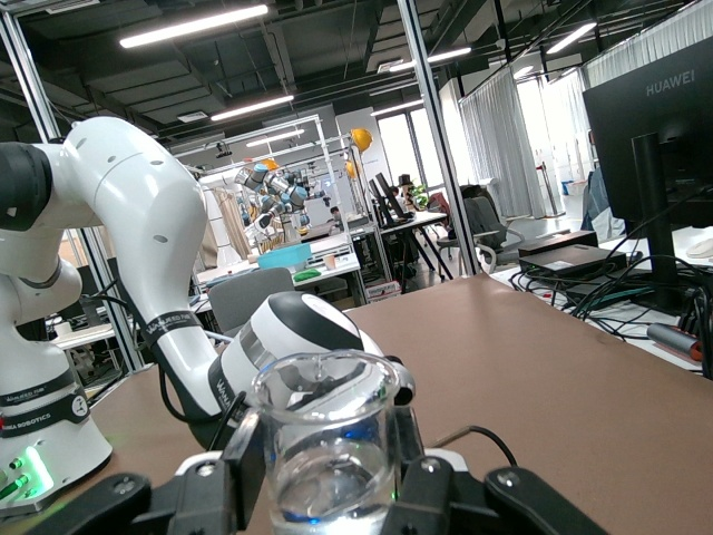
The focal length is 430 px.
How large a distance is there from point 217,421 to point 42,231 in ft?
1.407

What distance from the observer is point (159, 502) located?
0.355ft

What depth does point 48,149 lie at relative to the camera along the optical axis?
52.7 cm

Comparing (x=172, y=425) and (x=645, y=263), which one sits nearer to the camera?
(x=172, y=425)

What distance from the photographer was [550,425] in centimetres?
55.6

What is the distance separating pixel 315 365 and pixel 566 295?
934 millimetres

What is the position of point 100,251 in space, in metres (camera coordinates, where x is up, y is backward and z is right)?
(0.055, -1.322, -0.798)

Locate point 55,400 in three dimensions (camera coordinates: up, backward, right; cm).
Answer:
(-22.3, -72.5, -51.6)

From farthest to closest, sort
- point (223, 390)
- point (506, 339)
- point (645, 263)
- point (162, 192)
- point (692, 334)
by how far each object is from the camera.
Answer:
point (645, 263) → point (506, 339) → point (692, 334) → point (162, 192) → point (223, 390)

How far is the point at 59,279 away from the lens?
748mm

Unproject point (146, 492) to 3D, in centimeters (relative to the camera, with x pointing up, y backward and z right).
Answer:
(-5.6, -10.6, -5.3)

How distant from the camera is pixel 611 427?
0.520 m

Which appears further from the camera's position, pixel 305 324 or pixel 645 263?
pixel 645 263

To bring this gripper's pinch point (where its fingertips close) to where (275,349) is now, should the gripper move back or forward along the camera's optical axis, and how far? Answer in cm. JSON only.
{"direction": "forward", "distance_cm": 22.5}

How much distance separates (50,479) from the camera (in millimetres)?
706

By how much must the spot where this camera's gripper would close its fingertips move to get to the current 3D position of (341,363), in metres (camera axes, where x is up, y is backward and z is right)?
(0.023, -0.002, 0.004)

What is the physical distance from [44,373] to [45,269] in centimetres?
18.3

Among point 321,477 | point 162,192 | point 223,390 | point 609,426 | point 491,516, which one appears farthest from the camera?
point 609,426

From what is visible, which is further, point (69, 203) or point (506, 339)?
point (506, 339)

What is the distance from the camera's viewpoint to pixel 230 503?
0.100 meters

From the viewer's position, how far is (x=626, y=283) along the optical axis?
87.0 centimetres

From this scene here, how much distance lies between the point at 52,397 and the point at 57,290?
0.597 feet

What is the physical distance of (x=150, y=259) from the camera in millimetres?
457

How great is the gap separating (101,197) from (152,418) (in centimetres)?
66.2

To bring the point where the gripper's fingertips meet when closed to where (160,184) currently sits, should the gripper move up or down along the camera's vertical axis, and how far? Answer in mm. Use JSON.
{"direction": "up", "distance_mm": 151}

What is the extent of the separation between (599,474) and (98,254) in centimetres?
139.1

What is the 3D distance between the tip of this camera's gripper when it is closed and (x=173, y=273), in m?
0.366
